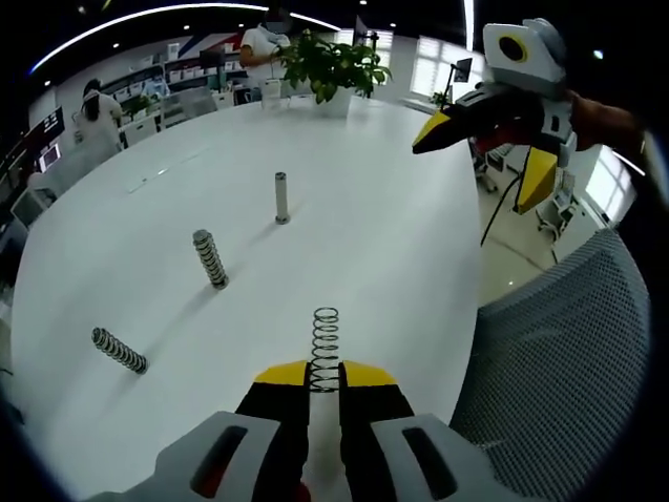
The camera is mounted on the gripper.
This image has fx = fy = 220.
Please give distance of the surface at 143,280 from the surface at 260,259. As the crow flies, the surface at 143,280 to the surface at 260,259 is 5.4 in.
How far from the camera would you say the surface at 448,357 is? The image puts the surface at 448,357 at a depth of 6.0 in.
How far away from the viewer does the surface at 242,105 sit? The depth of the surface at 242,105 is 38.0 in.
